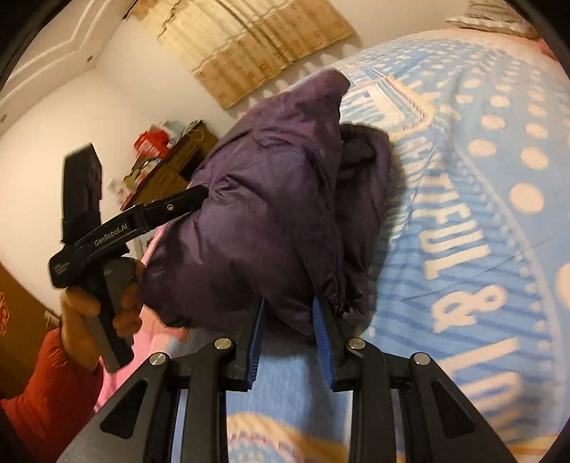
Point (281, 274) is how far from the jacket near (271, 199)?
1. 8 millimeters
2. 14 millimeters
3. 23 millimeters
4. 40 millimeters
4
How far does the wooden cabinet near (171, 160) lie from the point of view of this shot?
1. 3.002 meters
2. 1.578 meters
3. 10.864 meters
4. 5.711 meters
2
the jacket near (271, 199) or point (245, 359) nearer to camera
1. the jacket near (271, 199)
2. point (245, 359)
2
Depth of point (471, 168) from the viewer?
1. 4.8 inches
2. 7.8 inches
1
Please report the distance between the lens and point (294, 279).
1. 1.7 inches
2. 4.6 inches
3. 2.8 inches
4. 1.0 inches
2
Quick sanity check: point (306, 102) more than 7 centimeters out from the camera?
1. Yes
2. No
1
